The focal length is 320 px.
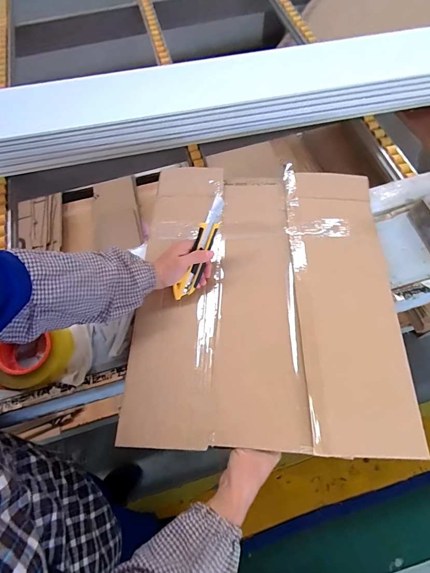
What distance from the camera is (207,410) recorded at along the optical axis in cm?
45.9

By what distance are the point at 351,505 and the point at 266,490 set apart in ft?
0.91

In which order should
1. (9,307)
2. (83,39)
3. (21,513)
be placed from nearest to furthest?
(21,513)
(9,307)
(83,39)

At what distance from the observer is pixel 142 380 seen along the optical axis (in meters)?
0.50

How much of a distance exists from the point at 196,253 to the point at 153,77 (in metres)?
0.50

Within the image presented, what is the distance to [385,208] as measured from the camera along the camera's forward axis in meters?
0.66

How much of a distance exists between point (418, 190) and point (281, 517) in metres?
1.06

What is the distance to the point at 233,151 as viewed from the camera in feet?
3.12

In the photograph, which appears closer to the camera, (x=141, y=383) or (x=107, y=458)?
(x=141, y=383)

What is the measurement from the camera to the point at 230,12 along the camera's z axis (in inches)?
46.97

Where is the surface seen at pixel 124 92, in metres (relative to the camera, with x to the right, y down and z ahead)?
(-0.220, -0.473, 0.754)

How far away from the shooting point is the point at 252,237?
1.929ft

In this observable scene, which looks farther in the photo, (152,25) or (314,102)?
(152,25)

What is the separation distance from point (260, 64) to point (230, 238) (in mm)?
490

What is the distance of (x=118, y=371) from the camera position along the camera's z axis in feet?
1.74

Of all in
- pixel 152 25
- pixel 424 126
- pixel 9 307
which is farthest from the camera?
pixel 152 25

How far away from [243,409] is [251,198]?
390 mm

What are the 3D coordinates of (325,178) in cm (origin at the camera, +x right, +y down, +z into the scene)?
(22.0, -21.8, 62.7)

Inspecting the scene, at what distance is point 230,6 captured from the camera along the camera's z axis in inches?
46.34

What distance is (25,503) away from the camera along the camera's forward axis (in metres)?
0.30

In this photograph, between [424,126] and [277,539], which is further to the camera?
[277,539]

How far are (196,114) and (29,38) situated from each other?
832mm

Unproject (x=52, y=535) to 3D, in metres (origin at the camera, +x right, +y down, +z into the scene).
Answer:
(-0.232, 0.352, 0.489)
